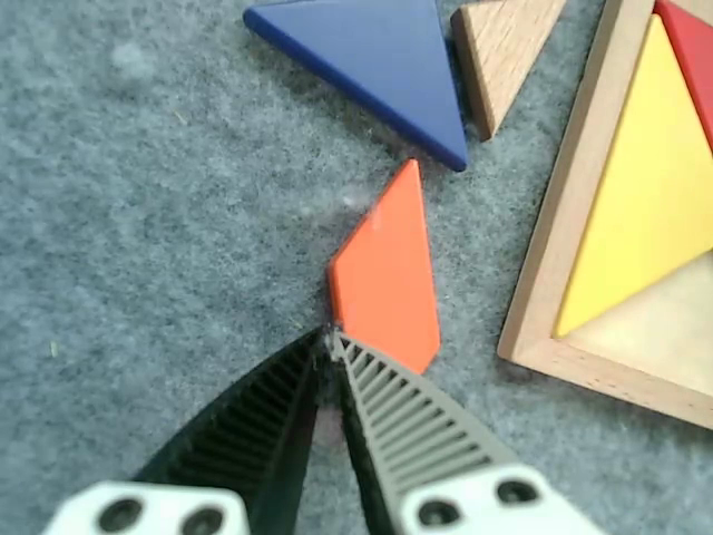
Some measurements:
Out of pixel 586,294 and pixel 22,370, closest to the camera is pixel 22,370.
The estimated depth of pixel 10,59 from the camera is 108 millimetres.
Relative to the camera, pixel 269,329 sits at a depth of 124 millimetres.
The range from the camera to pixel 525,213 is 141 millimetres.
